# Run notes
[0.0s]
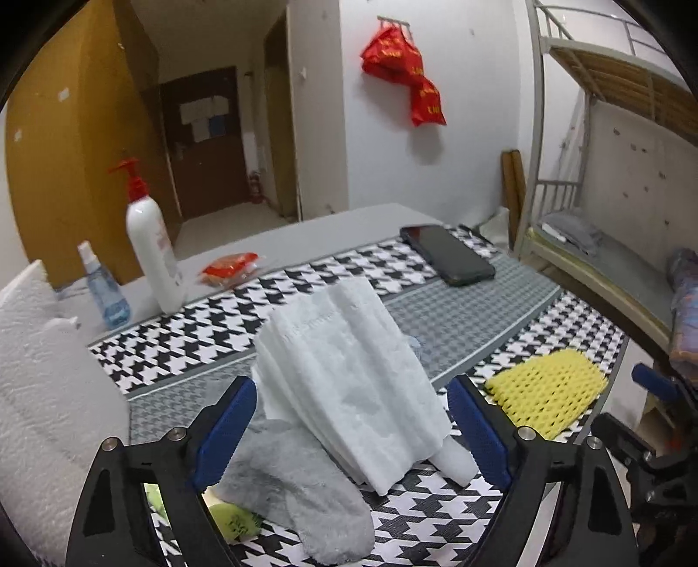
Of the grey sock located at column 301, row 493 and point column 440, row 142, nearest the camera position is the grey sock located at column 301, row 493.
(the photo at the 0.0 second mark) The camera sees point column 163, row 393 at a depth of 198 mm.
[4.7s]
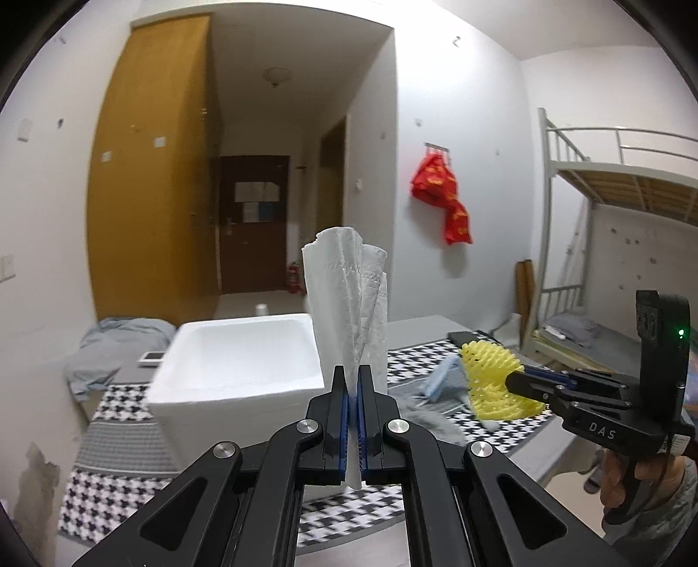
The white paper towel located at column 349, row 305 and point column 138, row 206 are 1561 mm apart.
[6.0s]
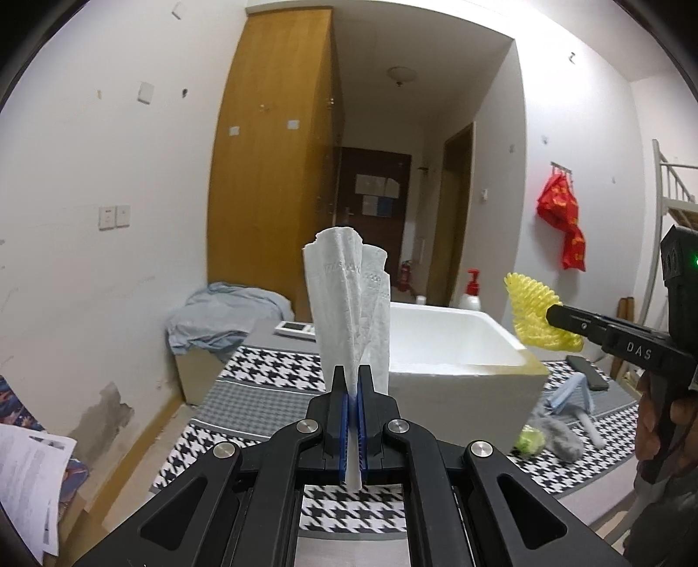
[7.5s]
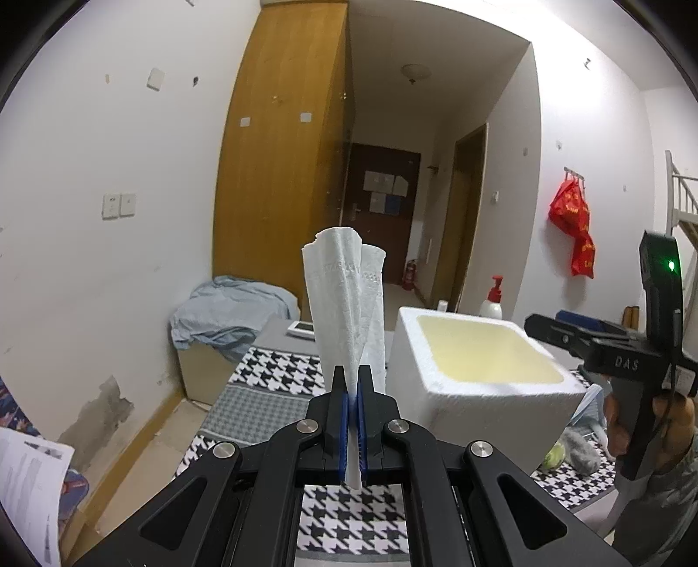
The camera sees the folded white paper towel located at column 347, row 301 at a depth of 103 mm.
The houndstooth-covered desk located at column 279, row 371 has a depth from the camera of 446 mm.
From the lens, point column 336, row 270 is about 104 mm away.
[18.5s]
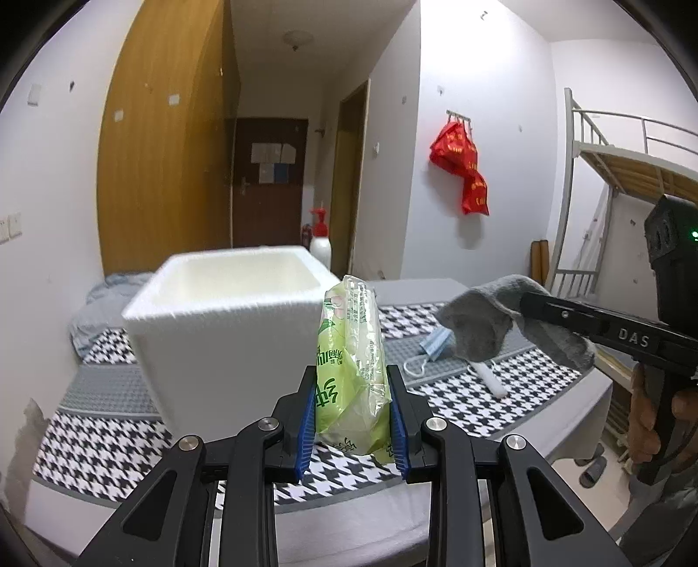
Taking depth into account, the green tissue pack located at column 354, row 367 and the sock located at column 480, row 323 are 134 mm apart.
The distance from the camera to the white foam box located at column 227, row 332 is 169 mm.
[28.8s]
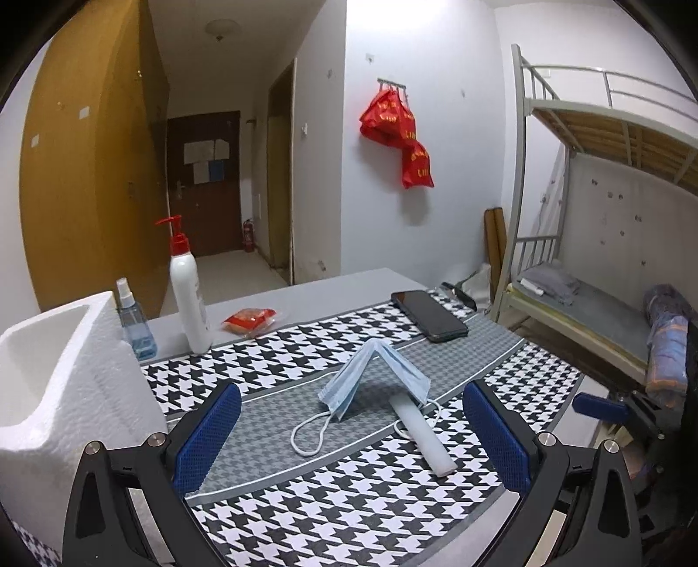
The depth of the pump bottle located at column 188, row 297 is 313 mm.
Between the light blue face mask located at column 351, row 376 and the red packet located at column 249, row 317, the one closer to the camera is the light blue face mask.
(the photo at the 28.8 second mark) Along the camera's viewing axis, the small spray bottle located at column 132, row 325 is 304 mm out.
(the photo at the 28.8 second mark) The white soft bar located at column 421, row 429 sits 240 mm from the camera.
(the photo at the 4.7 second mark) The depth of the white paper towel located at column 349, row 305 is 112 mm.
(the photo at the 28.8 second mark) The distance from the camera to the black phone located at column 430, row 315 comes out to 450 mm.
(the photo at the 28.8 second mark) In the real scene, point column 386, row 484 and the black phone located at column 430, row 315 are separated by 307 mm, point to point.
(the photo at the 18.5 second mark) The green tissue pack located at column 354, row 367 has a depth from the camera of 102 mm.
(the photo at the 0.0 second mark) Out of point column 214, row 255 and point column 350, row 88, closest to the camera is point column 214, row 255.
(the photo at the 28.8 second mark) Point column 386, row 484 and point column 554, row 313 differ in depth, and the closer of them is point column 386, row 484.
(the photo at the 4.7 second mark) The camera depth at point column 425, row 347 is 640 mm.
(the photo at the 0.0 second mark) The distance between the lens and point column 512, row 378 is 184 mm.
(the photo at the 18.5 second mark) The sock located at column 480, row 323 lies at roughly 192 mm from the camera.
